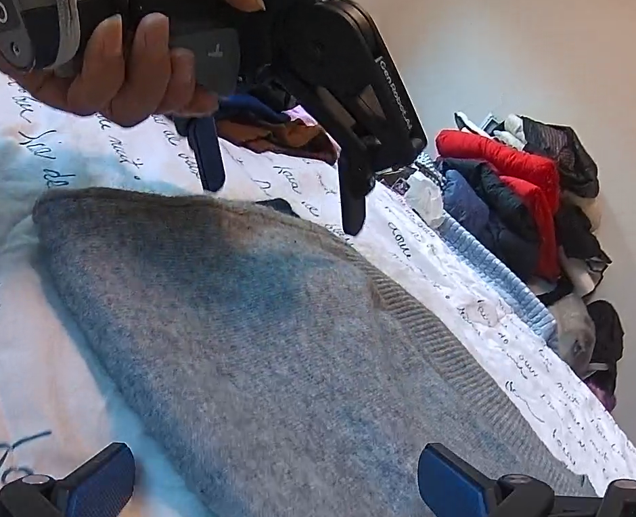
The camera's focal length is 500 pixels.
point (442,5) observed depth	105.9 in
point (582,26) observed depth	90.0 in
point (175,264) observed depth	8.2 in
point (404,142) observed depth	8.8 in
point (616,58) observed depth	86.3 in
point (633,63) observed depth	84.4 in
